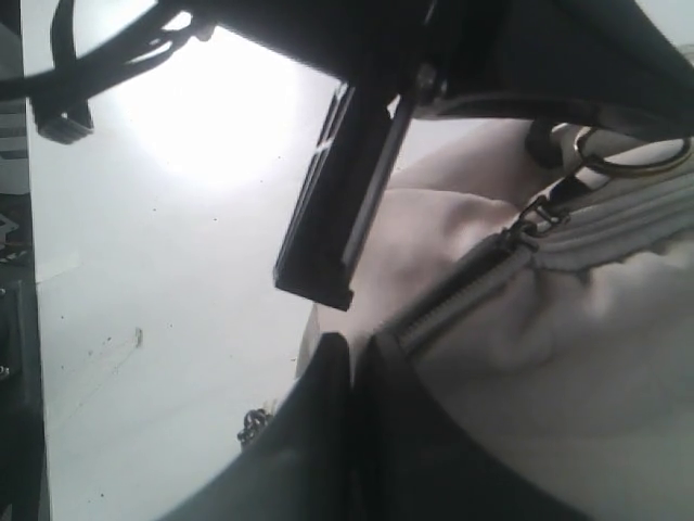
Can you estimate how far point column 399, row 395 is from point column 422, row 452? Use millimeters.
17 millimeters
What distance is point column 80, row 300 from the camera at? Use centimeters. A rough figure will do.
40 centimeters
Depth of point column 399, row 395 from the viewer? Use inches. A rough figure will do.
4 inches
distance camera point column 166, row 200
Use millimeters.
451 millimeters
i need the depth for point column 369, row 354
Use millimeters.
109 millimeters
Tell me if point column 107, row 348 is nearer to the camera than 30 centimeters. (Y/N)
N
